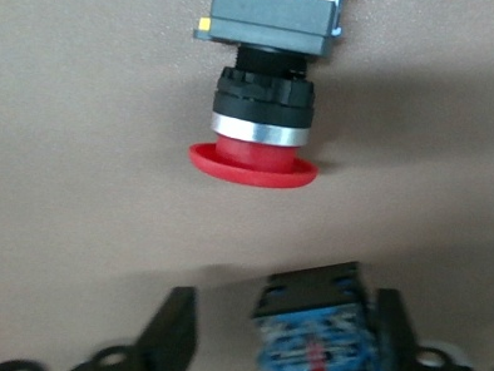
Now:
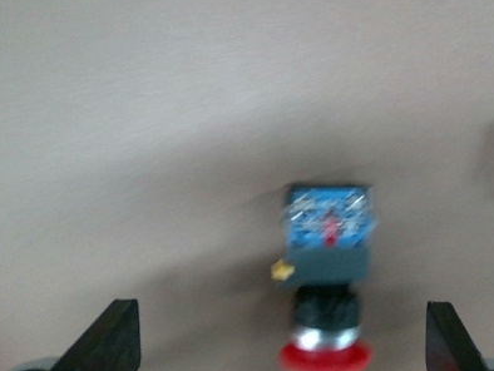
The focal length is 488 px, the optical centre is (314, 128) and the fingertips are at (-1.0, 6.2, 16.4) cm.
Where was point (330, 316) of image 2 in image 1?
[267, 104]
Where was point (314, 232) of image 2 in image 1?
out of view
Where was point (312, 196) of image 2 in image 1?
out of view
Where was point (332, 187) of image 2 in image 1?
out of view
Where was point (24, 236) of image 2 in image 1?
out of view
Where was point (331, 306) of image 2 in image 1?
[272, 90]
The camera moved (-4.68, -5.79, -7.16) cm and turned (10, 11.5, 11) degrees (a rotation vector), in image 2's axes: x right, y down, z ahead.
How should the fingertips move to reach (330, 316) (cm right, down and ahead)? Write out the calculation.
In image 1: (267, 104)
Lens distortion: small
With the camera's turn undone = (267, 104) rotated by (-10, -11.5, -11) degrees = (169, 210)
Parallax in x = 169 - 330 = -161 px
Pixels from centre = 169 - 314 = -145 px
Depth = (focal length * move right - pixels from centre * move ahead) / parallax = (488 * (-4.68) - (-145) * (-7.16)) / (-161) = (-2283.84 - 1038.2) / (-161) = -3322.04 / (-161) = 20.6 cm
Right of the camera = (x - centre x) * depth / focal length = (330 - 314) * 20.6 / 488 = 0.7 cm
Down from the camera = (y - centre y) * depth / focal length = (316 - 128) * 20.6 / 488 = 7.9 cm
Offset = (right, down, depth) - fingertips = (0.7, 7.9, 20.6) - (-1.0, 6.2, 16.4) = (1.7, 1.7, 4.2) cm
Would the fingertips close on that exact spot? no
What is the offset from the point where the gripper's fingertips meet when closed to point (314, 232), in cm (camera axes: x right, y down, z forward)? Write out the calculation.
In image 1: out of view, so can't triangulate
Estimated depth: about 19.9 cm
Right of the camera = (x - centre x) * depth / focal length = (314 - 314) * 19.9 / 488 = 0.0 cm
Down from the camera = (y - centre y) * depth / focal length = (232 - 128) * 19.9 / 488 = 4.2 cm
Offset = (right, down, depth) - fingertips = (0.0, 4.2, 19.9) - (-1.0, 6.2, 16.4) = (1.0, -2.0, 3.5) cm
Would the fingertips close on that exact spot? no
